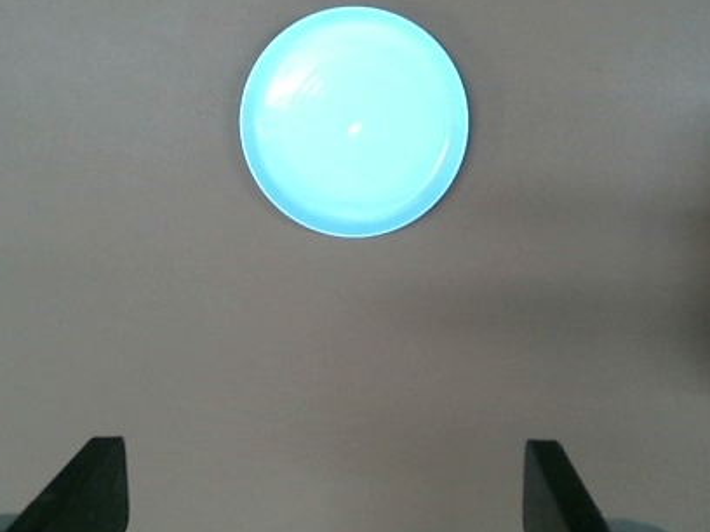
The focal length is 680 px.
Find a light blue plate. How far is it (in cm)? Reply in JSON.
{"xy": [352, 119], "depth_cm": 55.7}
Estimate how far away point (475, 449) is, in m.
0.604
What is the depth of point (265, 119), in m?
0.557
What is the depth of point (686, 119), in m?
0.560
